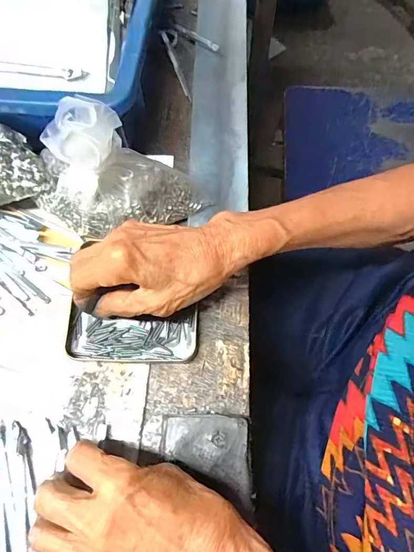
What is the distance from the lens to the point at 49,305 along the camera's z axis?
1.020 ft

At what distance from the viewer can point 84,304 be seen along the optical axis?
28.2 centimetres

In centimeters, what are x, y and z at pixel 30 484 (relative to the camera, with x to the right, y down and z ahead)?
(-11.6, 13.7, 25.8)

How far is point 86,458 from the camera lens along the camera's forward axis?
0.213m

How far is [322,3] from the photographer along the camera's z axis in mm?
1425

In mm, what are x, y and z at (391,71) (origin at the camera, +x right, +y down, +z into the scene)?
(621, -690, 1321)

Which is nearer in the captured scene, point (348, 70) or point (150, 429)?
point (150, 429)

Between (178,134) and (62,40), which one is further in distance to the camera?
(178,134)

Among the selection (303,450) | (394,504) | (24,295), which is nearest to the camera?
(394,504)

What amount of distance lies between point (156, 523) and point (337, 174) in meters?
1.000

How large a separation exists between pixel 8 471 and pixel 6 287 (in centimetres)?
13.6

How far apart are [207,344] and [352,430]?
0.415 ft

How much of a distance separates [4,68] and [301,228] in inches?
10.03

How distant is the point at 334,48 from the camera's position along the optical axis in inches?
53.19

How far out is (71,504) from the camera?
0.667 ft

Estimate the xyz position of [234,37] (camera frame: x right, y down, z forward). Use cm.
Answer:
(2.9, -25.5, 41.9)

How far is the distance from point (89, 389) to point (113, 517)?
0.354ft

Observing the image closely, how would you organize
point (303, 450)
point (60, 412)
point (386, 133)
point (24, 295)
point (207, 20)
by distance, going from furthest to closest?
point (386, 133) > point (207, 20) > point (303, 450) > point (24, 295) > point (60, 412)

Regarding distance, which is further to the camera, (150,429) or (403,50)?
(403,50)

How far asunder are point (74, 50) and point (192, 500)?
1.051 ft

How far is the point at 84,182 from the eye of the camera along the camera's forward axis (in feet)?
0.994

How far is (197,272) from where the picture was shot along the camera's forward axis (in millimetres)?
251

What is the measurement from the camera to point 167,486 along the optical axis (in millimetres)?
205
